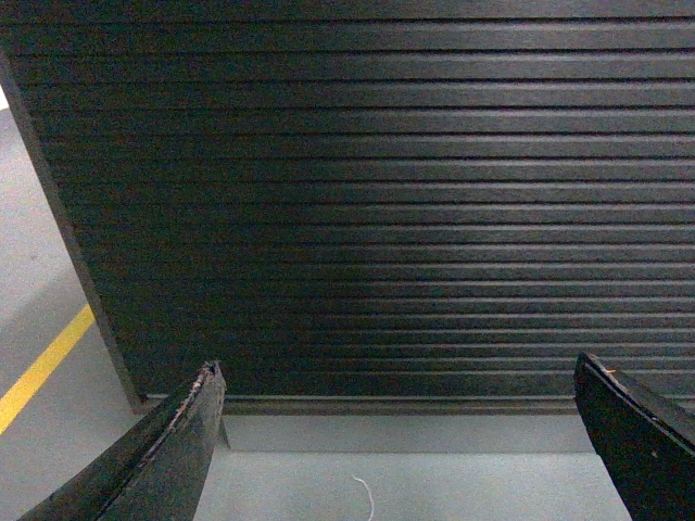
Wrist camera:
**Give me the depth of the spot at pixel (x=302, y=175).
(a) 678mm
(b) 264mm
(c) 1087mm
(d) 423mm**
(d)

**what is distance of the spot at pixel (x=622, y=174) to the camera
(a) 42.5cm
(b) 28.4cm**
(a)

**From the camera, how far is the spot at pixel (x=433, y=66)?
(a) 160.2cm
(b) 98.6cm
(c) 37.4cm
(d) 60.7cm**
(c)

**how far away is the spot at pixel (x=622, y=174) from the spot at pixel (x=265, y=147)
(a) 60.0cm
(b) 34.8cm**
(b)

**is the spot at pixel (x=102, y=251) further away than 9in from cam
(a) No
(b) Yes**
(b)

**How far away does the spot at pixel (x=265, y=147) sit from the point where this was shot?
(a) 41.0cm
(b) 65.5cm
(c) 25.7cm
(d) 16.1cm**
(a)

